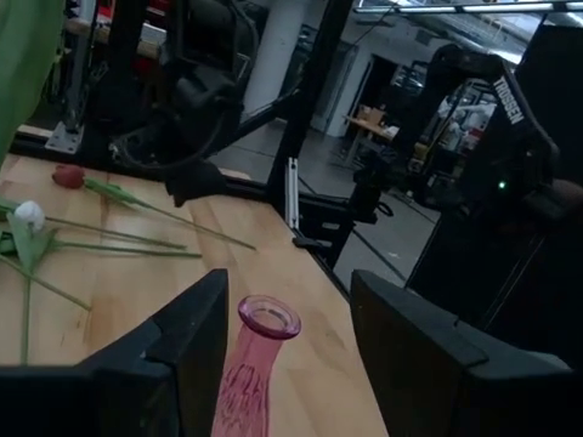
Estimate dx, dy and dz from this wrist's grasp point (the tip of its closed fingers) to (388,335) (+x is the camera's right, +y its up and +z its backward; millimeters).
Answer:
(20, -5, 25)

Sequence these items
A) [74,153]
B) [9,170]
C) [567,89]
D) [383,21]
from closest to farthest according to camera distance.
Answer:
[9,170]
[74,153]
[567,89]
[383,21]

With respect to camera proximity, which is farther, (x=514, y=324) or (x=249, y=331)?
(x=514, y=324)

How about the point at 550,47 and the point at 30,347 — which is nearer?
the point at 30,347

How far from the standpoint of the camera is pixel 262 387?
0.21m

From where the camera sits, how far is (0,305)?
0.33 m

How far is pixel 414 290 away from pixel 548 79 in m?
1.54

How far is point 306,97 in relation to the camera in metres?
0.78

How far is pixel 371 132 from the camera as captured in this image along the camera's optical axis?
228.80 inches

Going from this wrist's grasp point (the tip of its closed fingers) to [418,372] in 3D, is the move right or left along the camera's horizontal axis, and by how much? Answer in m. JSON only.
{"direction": "right", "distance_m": 0.022}

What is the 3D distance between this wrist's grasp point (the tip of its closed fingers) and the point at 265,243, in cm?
54.7

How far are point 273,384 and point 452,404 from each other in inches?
13.19

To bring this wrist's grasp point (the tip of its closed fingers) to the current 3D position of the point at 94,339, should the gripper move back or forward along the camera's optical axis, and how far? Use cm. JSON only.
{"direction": "forward", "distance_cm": 22.8}

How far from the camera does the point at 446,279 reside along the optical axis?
2722mm

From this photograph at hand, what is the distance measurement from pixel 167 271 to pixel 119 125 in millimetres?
332

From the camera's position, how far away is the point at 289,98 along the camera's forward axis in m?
0.77

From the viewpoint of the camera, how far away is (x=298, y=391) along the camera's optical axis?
14.75 inches

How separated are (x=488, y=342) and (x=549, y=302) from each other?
8.291ft

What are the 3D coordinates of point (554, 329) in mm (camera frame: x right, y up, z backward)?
(1361, -579, -2143)

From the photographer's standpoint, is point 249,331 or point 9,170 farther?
point 9,170

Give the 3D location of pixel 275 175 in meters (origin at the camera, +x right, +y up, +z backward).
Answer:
(-0.037, 0.091, -0.836)

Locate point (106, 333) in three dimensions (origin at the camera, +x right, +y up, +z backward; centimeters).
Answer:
(-17.2, -10.6, -34.9)

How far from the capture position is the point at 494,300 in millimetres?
2439

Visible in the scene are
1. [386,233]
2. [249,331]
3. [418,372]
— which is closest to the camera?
[418,372]

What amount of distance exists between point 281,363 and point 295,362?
0.02 meters

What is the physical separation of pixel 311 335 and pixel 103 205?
362mm

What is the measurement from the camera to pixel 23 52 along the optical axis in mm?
130
